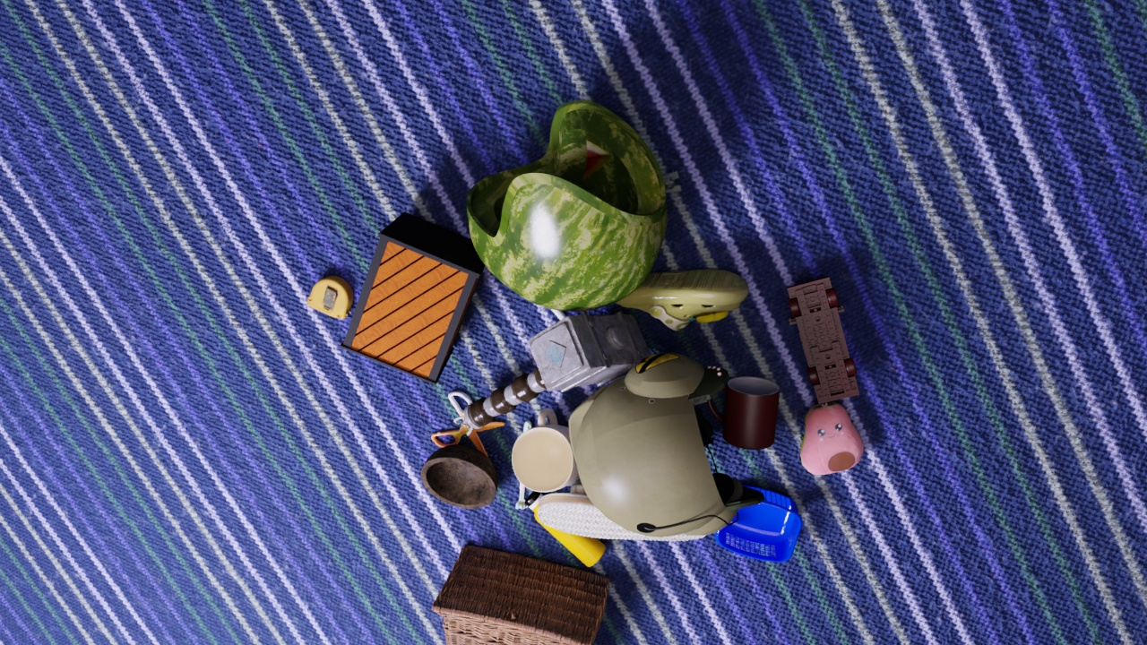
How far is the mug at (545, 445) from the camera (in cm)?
122.7
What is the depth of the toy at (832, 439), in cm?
116.7
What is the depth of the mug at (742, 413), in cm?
117.4
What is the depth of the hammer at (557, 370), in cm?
116.2
